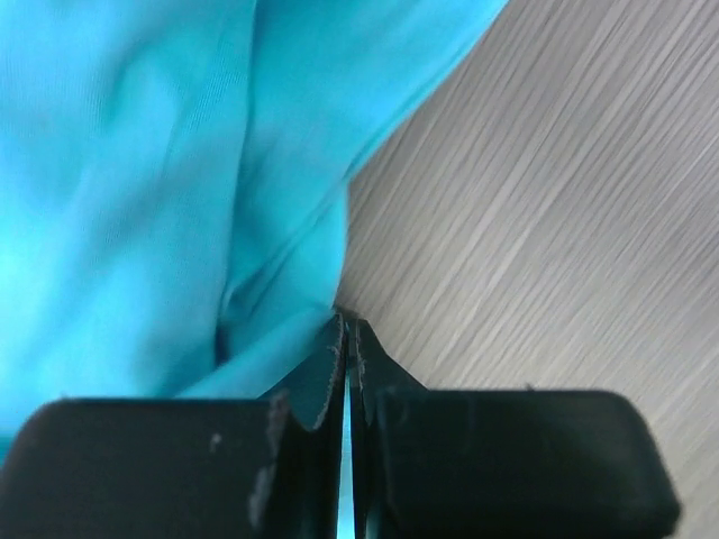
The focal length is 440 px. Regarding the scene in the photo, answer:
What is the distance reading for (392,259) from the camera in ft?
0.479

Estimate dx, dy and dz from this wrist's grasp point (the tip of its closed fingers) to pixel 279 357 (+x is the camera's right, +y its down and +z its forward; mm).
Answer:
(-22, 8, -14)

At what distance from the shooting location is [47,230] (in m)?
0.114

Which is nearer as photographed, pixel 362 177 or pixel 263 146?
pixel 263 146

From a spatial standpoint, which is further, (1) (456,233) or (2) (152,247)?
(1) (456,233)

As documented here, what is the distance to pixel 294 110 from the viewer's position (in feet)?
0.365

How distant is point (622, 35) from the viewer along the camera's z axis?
4.89 inches

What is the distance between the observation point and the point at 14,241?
116mm

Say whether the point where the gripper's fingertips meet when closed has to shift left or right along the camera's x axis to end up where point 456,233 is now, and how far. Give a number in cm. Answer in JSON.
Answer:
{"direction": "right", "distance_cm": 3.4}

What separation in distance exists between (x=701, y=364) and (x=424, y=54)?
0.148 meters

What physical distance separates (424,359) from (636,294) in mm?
76

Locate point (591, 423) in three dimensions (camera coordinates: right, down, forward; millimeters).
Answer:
(18, 12, 33)

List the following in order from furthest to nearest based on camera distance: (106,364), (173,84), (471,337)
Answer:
(471,337), (106,364), (173,84)

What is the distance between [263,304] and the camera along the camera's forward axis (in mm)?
138

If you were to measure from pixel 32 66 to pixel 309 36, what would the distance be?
6.6cm

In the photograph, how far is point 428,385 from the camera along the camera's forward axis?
0.161m

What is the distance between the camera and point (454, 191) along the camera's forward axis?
13.9 centimetres

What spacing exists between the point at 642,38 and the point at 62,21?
151mm

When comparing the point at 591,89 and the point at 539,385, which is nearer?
the point at 591,89

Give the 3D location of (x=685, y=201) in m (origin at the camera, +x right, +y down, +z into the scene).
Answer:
(0.104, -0.023, 0.140)

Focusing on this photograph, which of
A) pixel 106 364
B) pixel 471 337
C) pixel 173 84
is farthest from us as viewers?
pixel 471 337

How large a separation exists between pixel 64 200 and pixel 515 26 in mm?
131

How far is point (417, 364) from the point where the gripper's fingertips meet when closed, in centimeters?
2.9

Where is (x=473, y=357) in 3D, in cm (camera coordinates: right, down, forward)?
(4.0, 3.1, 15.7)

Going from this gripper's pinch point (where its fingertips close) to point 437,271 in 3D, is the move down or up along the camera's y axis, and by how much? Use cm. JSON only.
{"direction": "up", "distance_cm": 1.9}

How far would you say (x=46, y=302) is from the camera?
0.120 m

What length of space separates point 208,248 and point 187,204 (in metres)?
0.013
